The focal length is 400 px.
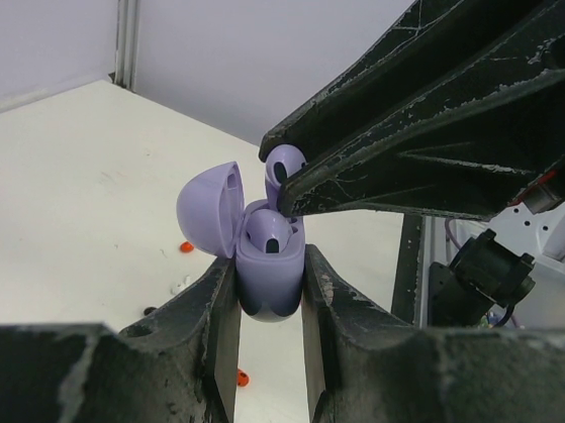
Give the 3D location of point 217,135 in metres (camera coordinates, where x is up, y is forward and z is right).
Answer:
(0.153, 0.792, -0.131)

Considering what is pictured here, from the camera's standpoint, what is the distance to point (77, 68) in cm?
77.3

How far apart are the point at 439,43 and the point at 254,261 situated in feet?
0.265

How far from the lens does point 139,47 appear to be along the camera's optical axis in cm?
85.7

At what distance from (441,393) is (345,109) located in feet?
0.319

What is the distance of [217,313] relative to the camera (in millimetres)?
86

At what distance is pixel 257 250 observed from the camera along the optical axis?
112 millimetres

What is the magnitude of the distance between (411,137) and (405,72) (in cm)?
2.1

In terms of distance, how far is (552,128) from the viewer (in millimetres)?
115

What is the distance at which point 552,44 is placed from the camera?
90mm

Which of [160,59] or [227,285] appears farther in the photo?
[160,59]

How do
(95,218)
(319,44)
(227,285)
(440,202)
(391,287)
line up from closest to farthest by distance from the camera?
(227,285), (440,202), (95,218), (391,287), (319,44)

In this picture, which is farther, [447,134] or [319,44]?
[319,44]

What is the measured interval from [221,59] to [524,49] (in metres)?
0.792

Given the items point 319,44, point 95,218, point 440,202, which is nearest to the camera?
point 440,202

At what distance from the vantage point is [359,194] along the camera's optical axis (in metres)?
0.124

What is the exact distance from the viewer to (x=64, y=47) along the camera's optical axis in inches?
28.32

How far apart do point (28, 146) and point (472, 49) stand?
66.0 cm

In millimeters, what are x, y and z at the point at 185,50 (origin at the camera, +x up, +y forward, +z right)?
(343, 827, -207)

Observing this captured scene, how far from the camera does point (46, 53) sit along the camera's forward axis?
68.8 centimetres

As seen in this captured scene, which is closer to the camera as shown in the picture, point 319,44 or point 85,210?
point 85,210

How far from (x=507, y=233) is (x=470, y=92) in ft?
1.422

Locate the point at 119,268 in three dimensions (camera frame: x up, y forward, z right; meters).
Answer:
(-0.068, 0.473, -0.196)
